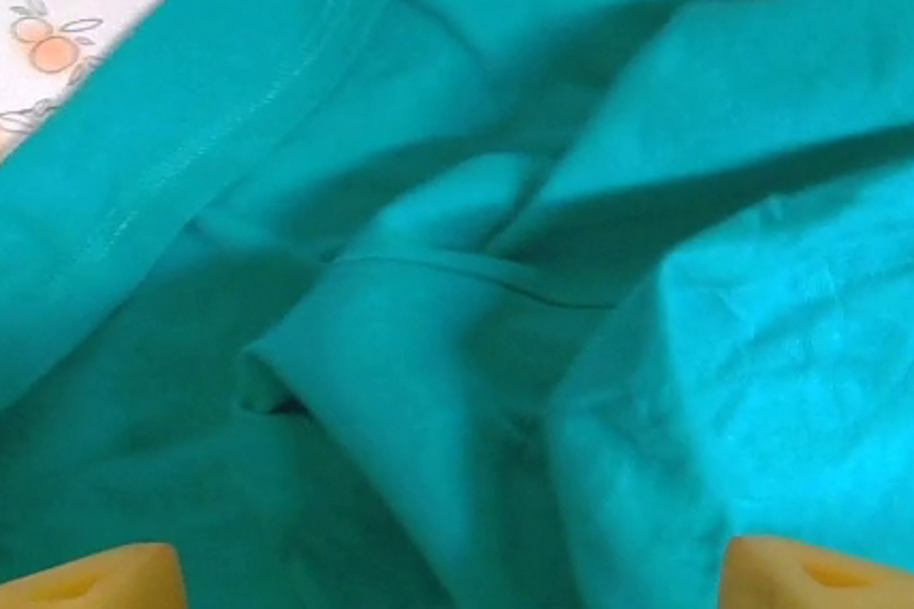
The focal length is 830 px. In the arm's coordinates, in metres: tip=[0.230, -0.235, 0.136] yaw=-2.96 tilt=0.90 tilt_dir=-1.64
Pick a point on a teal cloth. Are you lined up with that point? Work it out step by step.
Teal cloth: at (530, 233)
Going straight down, the gripper lands at: (326, 605)
Gap right in the image ≈ 0.042 m
Gap up in the image ≈ 0.082 m
Image right, in the arm's axes = (cos(yaw), sin(yaw)) = (cos(-2.96), sin(-2.96)) = (-0.984, -0.181)
Image up, in the arm's axes = (-sin(yaw), cos(yaw)) = (0.181, -0.984)
Move = gap right × image right + gap up × image up = 0.042 × (-0.984, -0.181) + 0.082 × (0.181, -0.984) = (-0.026, -0.088) m
Goal = tip + move = (0.230, -0.235) + (-0.026, -0.088) = (0.204, -0.323) m
Length of the move = √((-0.026)² + (-0.088)²) = 0.092 m
Lined up (within 0.02 m)? 0.092 ≥ 0.02, so no
